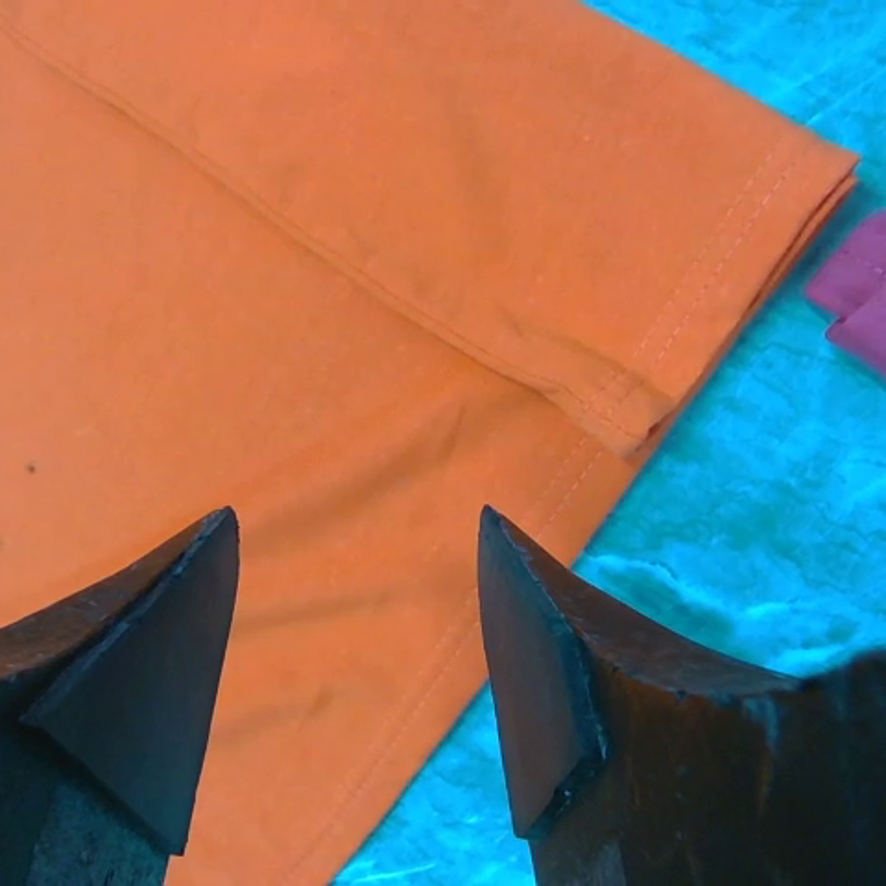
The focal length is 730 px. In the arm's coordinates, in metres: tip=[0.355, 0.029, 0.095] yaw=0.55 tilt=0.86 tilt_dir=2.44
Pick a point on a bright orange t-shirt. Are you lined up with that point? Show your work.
Bright orange t-shirt: at (359, 272)
Spot straight below the gripper: (456, 482)
Gap right in the picture ≈ -0.032 m
Gap up in the picture ≈ 0.067 m
Picture right, in the arm's axes = (cos(yaw), sin(yaw)) = (cos(0.55), sin(0.55)) = (0.853, 0.523)
Picture up, in the arm's axes = (-sin(yaw), cos(yaw)) = (-0.523, 0.853)
Move = gap right · picture right + gap up · picture up = -0.032 · (0.853, 0.523) + 0.067 · (-0.523, 0.853) = (-0.062, 0.040) m
Target = tip + move = (0.355, 0.029) + (-0.062, 0.040) = (0.293, 0.069) m
Length of the move = √((-0.062)² + 0.040²) = 0.074 m
Lined up (within 0.02 m)? 0.074 ≥ 0.02, so no
